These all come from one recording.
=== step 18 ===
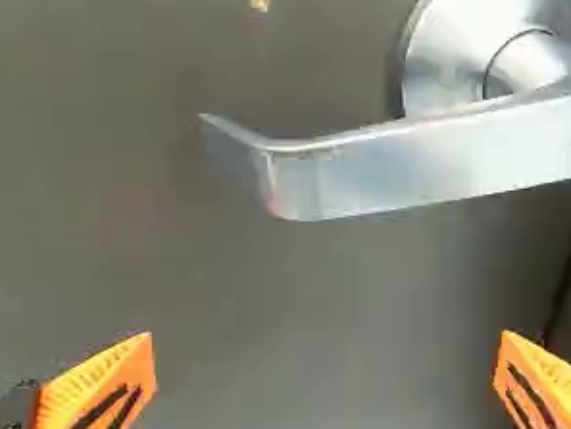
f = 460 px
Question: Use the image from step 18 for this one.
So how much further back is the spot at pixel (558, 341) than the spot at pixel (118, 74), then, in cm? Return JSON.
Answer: {"value_cm": 9.7}

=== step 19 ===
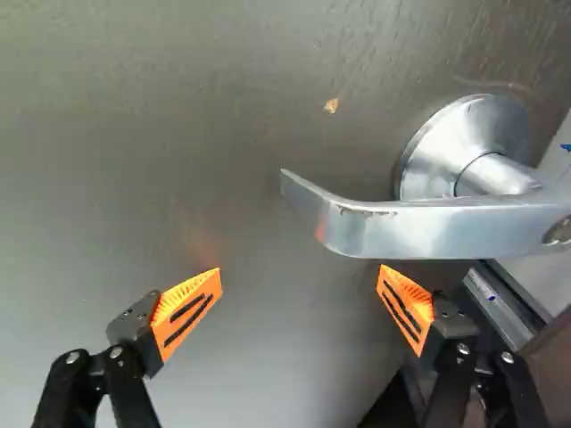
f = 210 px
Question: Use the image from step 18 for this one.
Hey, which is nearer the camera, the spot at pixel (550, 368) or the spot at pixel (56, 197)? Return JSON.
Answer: {"value": "spot at pixel (550, 368)"}

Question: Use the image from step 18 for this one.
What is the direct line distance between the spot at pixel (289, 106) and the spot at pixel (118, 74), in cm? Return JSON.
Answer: {"value_cm": 5.8}

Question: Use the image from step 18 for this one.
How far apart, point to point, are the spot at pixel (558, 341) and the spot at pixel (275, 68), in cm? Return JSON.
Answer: {"value_cm": 22.6}

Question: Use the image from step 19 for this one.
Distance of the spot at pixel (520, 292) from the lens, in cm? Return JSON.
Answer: {"value_cm": 43.8}

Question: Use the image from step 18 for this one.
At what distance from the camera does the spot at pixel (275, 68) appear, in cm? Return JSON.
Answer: {"value_cm": 16.2}

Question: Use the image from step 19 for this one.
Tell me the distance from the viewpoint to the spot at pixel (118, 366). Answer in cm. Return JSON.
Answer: {"value_cm": 9.3}

